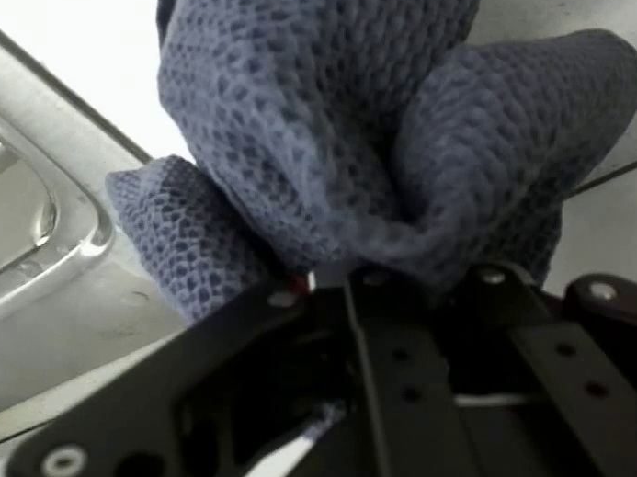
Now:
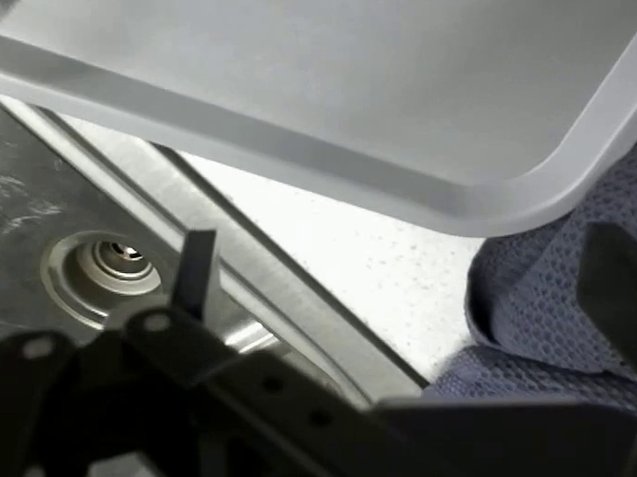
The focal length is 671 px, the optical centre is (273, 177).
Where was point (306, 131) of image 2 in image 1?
out of view
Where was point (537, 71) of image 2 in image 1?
out of view
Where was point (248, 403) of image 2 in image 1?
on the gripper
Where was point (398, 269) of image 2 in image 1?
out of view
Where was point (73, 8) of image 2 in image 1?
out of view
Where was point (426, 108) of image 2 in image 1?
out of view
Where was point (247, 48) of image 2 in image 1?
out of view
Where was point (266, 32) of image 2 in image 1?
out of view
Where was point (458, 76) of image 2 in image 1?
out of view
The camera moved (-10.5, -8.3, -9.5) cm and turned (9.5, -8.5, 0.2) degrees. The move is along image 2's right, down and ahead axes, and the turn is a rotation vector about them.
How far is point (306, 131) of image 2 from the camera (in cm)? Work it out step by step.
Same point in image 1: out of view, so can't triangulate
Depth ≈ 31.2 cm
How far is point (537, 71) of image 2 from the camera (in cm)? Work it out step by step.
Same point in image 1: out of view, so can't triangulate
Depth ≈ 28.6 cm
